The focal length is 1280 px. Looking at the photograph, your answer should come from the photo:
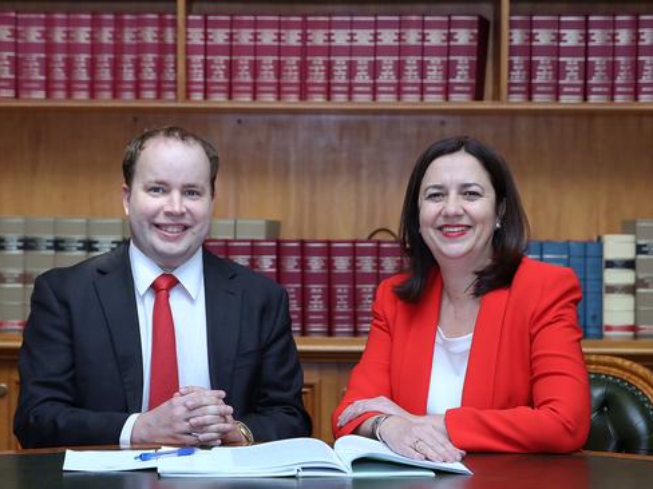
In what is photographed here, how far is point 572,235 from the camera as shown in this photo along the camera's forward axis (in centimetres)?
415

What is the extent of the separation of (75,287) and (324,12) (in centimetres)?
179

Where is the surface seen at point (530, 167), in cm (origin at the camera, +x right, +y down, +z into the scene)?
(66, -25, 413)

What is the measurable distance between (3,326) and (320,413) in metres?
0.99

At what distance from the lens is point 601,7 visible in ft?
13.3

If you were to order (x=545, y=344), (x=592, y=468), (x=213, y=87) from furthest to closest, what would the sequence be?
1. (x=213, y=87)
2. (x=545, y=344)
3. (x=592, y=468)

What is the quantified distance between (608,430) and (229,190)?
1.99 metres

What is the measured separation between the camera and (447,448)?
2.11 meters

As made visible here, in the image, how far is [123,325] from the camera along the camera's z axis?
8.40 feet

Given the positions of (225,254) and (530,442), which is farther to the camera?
(225,254)

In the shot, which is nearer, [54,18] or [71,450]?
[71,450]

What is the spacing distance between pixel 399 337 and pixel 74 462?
0.86 m

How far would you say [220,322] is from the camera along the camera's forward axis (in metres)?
2.63

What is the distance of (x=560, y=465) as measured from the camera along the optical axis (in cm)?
205

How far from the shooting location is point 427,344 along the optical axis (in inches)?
102

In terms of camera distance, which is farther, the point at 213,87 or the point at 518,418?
the point at 213,87

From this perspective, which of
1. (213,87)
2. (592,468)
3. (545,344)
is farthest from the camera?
(213,87)

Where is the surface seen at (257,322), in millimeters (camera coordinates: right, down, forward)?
(-143, 162, 2658)

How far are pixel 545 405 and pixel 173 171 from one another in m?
0.88

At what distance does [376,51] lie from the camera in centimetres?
382

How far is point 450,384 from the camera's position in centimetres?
258

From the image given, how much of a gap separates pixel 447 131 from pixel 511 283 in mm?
1619

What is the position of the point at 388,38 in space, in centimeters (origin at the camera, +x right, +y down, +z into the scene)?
(19, -61, 381)
